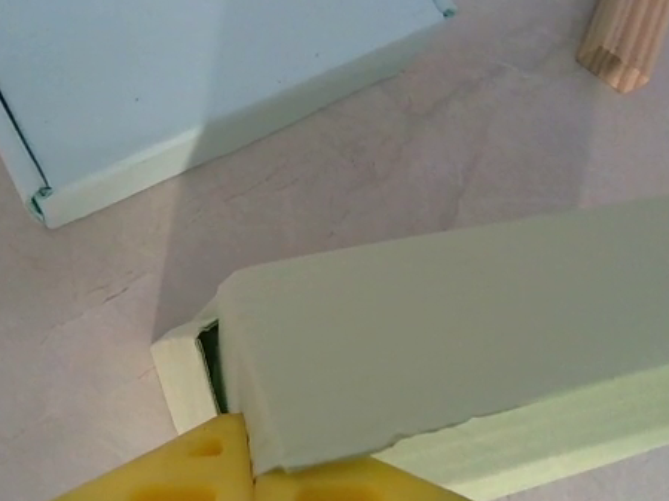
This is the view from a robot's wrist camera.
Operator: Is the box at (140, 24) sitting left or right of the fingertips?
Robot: Hmm, left.
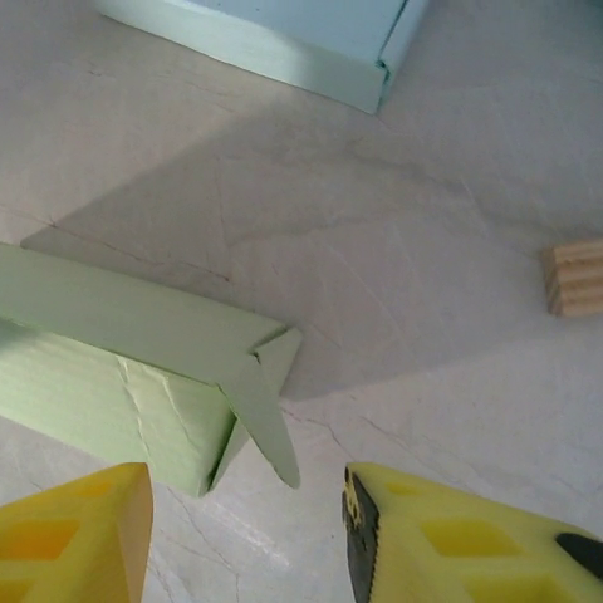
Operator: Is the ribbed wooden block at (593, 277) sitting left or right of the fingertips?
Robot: Hmm, right.
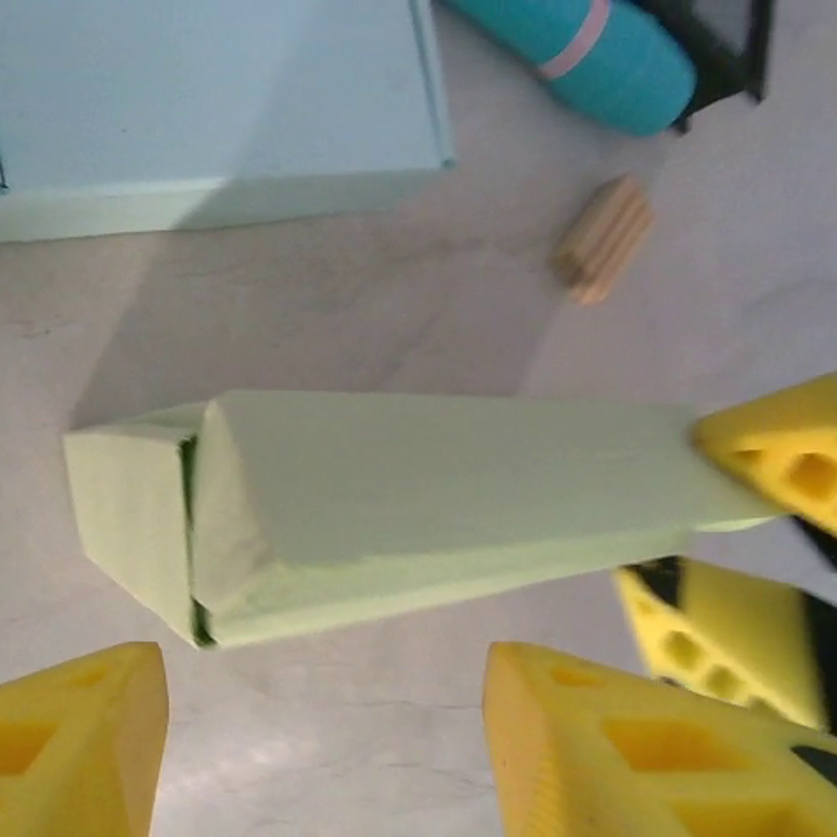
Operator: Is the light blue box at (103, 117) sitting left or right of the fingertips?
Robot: Hmm, left.
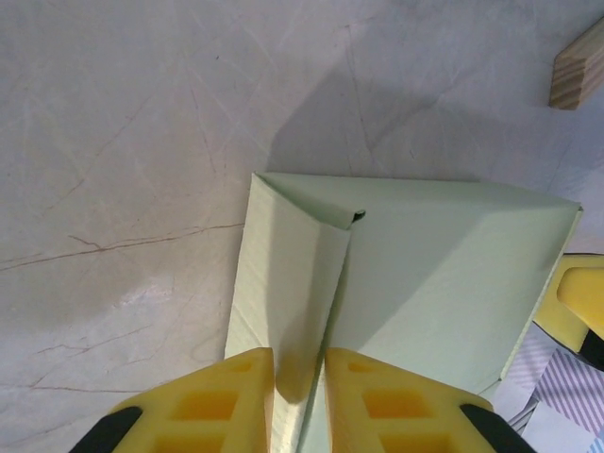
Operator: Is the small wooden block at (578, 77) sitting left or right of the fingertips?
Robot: Hmm, right.
